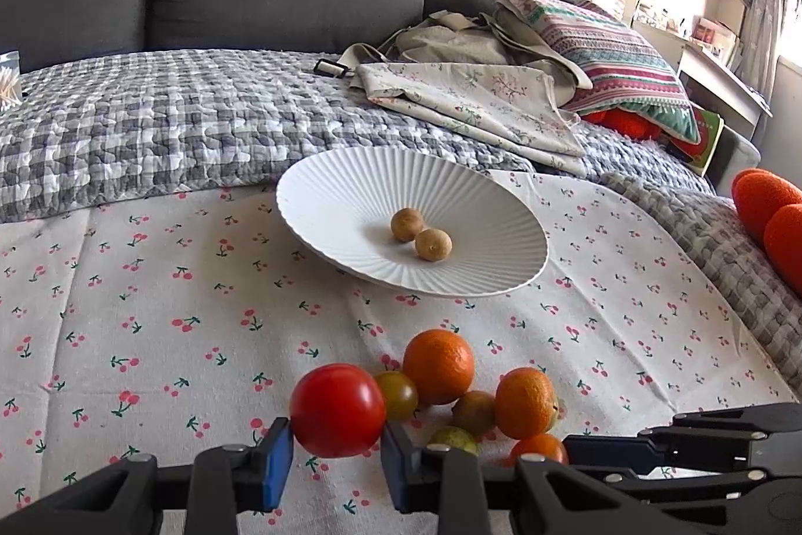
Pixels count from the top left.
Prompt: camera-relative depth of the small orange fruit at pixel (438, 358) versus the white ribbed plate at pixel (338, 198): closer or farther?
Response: closer

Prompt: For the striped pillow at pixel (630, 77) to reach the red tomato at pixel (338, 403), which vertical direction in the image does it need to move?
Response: down

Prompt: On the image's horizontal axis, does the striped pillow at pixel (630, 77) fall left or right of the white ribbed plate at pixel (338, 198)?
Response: right

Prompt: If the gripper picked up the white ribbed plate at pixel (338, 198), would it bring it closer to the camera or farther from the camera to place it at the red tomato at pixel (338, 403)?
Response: closer

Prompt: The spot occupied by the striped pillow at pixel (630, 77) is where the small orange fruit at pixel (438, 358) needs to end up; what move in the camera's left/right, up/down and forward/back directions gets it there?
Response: 45.6 cm to the right, then 44.9 cm up, then 31.0 cm forward

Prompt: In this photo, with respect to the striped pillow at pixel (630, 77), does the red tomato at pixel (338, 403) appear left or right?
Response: left

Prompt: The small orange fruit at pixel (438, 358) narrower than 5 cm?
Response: yes

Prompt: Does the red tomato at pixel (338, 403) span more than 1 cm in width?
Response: yes

